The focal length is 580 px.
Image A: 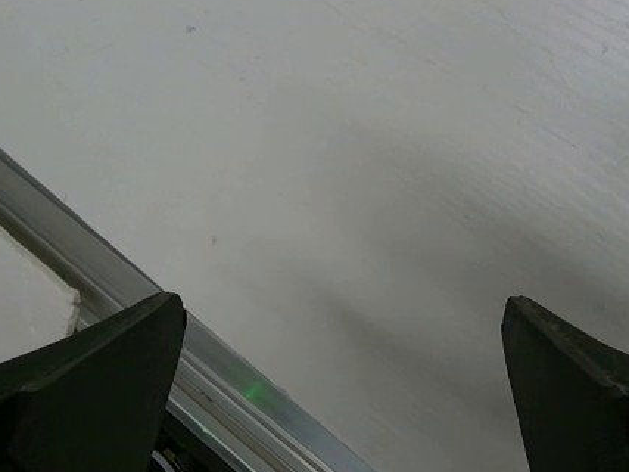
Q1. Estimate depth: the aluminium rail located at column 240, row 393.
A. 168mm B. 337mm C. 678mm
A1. B. 337mm

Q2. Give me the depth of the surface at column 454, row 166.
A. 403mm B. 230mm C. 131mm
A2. B. 230mm

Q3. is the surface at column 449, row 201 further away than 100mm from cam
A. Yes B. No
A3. A. Yes

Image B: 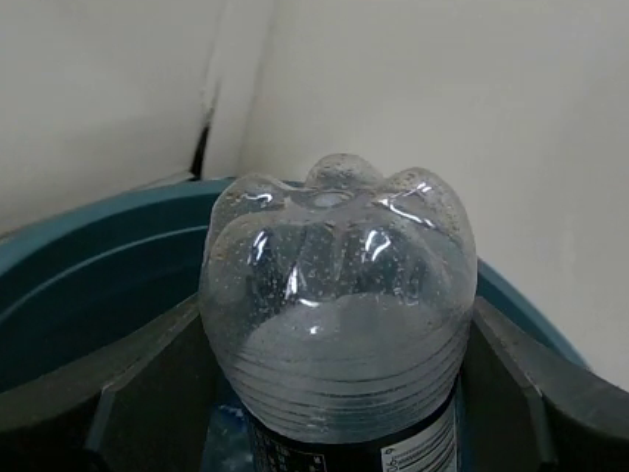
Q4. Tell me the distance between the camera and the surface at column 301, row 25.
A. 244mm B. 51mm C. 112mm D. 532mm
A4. D. 532mm

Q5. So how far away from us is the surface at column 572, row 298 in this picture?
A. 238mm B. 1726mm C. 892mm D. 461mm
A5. D. 461mm

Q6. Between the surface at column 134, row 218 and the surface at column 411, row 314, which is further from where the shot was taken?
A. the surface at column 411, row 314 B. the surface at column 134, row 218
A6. B. the surface at column 134, row 218

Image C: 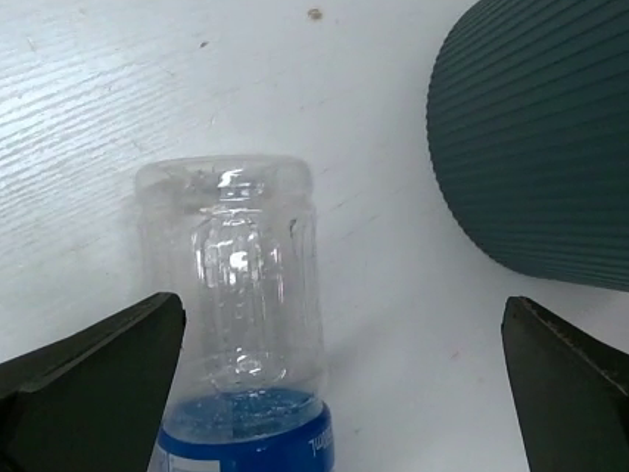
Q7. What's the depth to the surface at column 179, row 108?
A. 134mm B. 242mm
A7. B. 242mm

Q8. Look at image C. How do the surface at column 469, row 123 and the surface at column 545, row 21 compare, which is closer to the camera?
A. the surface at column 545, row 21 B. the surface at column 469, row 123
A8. A. the surface at column 545, row 21

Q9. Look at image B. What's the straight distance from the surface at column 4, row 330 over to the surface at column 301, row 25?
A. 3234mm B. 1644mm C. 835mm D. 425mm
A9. D. 425mm

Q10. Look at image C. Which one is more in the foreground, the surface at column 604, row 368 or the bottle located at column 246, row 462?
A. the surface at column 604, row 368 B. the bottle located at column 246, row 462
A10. A. the surface at column 604, row 368

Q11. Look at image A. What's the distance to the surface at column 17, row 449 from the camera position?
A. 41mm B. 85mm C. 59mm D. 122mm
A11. B. 85mm

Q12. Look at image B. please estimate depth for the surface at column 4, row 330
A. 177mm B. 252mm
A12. A. 177mm

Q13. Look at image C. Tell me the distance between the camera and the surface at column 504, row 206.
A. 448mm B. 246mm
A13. B. 246mm

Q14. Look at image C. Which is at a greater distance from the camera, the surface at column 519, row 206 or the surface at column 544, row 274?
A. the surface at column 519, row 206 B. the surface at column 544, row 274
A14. B. the surface at column 544, row 274

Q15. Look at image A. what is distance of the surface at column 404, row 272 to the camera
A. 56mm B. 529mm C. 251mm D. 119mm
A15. C. 251mm

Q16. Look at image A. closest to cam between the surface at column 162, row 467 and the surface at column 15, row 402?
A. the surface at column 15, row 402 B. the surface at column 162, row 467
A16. A. the surface at column 15, row 402

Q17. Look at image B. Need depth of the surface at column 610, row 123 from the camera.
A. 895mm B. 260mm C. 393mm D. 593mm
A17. C. 393mm

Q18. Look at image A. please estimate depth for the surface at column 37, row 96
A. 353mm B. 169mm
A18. A. 353mm

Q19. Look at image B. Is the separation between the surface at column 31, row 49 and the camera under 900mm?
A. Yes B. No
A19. A. Yes

